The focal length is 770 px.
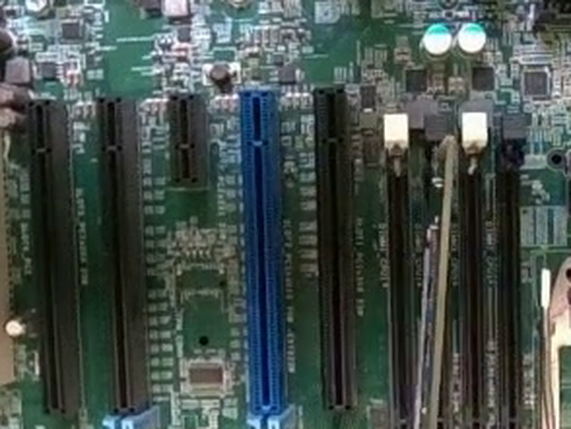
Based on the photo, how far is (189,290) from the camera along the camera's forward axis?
0.226m

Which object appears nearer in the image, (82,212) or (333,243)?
(333,243)

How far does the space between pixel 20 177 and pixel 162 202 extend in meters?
0.043

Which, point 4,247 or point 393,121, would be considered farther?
point 4,247

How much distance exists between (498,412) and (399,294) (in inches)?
1.74

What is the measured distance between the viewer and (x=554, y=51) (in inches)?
8.46

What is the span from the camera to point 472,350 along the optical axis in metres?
0.210

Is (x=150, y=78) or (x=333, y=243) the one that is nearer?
(x=333, y=243)

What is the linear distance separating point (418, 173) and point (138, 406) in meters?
0.103

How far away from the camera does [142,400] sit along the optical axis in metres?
0.221

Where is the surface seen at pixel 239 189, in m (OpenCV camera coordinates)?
(-0.013, -0.007, 0.226)

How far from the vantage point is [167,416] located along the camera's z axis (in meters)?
0.225

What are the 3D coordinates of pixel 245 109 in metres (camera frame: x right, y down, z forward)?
(-0.010, -0.028, 0.217)

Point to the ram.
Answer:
(434, 309)

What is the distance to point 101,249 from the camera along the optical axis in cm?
22.7

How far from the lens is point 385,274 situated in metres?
0.217

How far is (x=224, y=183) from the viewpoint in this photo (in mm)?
227

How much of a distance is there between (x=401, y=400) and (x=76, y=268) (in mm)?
102
